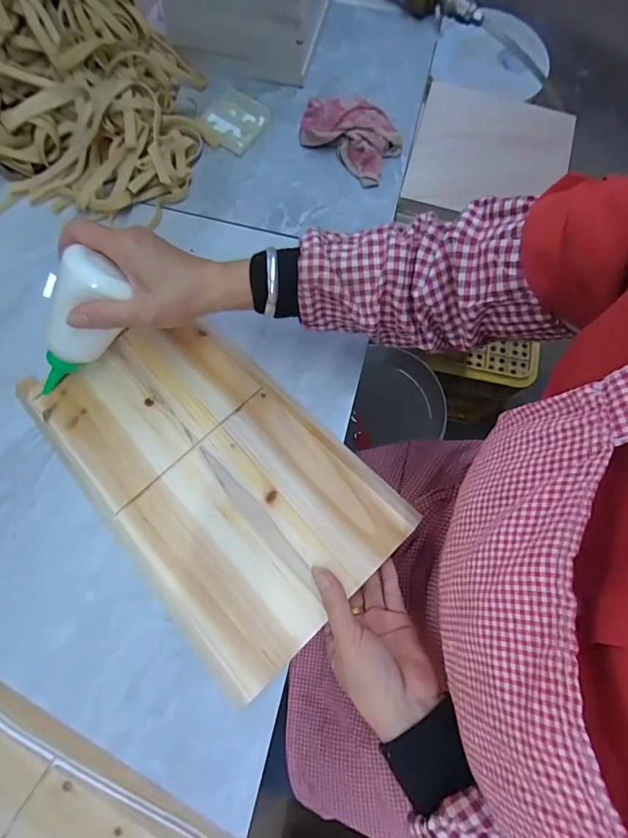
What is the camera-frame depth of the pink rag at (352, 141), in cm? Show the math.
Edge pixels: (312, 99), (397, 155)
Physical size across the view: about 12.4 cm
Size in the image = sqrt((397 - 312)^2 + (155 - 99)^2) = 102 px
Focal length: about 420 px
Depth = focal length * physical size / size in the image = 420 * 12.4 / 102 = 51.1 cm
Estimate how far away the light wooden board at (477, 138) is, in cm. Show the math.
Edge pixels: (414, 137), (566, 172)
Physical size across the view: about 19.1 cm
Size in the image = sqrt((566 - 414)^2 + (172 - 137)^2) = 156 px
Depth = focal length * physical size / size in the image = 420 * 19.1 / 156 = 51.4 cm
